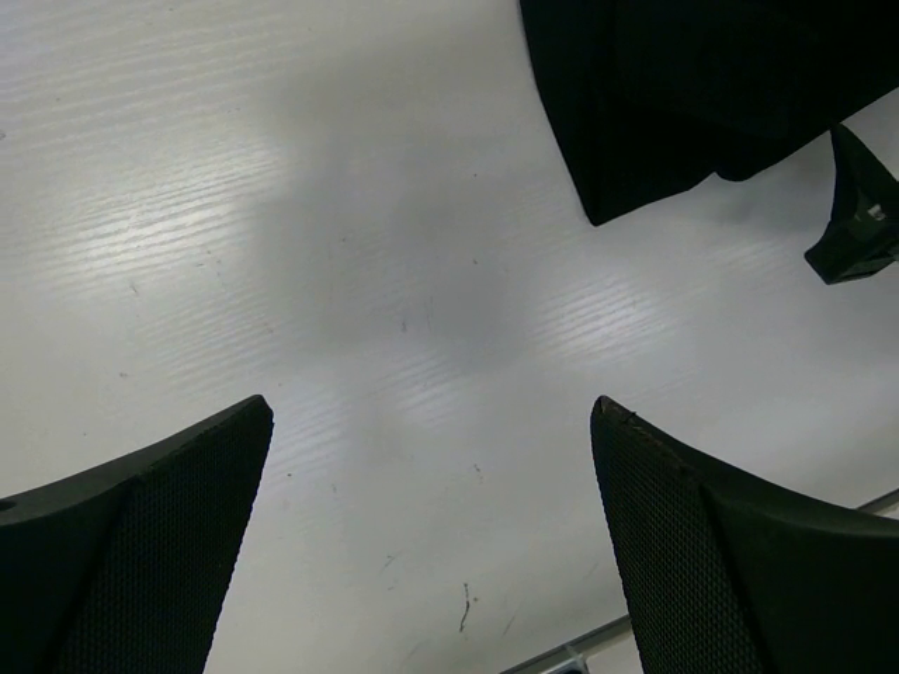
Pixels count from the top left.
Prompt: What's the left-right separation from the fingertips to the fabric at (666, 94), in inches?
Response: right 4.5 in

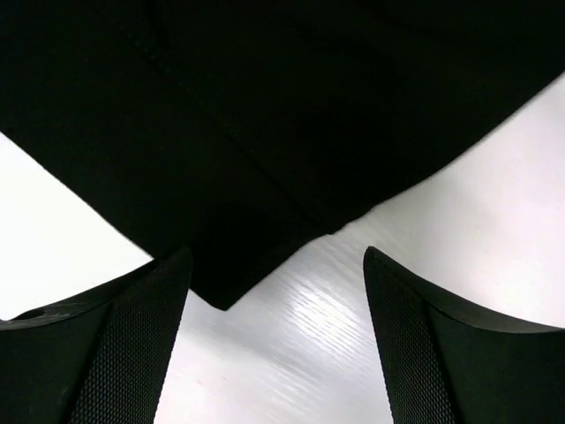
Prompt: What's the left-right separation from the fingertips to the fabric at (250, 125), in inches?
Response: left 0.4 in

